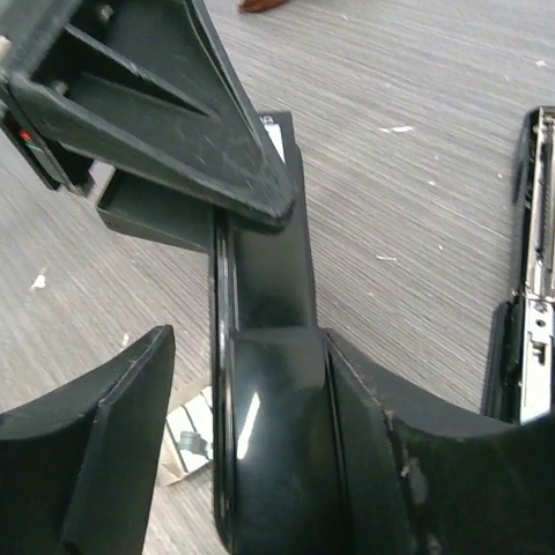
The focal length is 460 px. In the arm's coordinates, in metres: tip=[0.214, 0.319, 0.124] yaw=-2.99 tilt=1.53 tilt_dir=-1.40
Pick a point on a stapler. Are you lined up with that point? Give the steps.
Stapler: at (263, 289)
Going straight down, the gripper lands at: (242, 337)
Gap right in the picture ≈ 0.012 m
Gap up in the picture ≈ -0.001 m
Picture right, in the arm's axes = (cos(yaw), sin(yaw)) = (cos(-2.99), sin(-2.99)) = (-0.989, -0.151)
Picture up, in the arm's axes = (-sin(yaw), cos(yaw)) = (0.151, -0.989)
Move = gap right × picture right + gap up × picture up = 0.012 × (-0.989, -0.151) + (-0.001) × (0.151, -0.989) = (-0.012, -0.001) m
New position = tip + move = (0.214, 0.319) + (-0.012, -0.001) = (0.202, 0.318) m
Distance to move = √((-0.012)² + (-0.001)²) = 0.012 m
Lined up (within 0.02 m)? 0.012 < 0.02, so yes
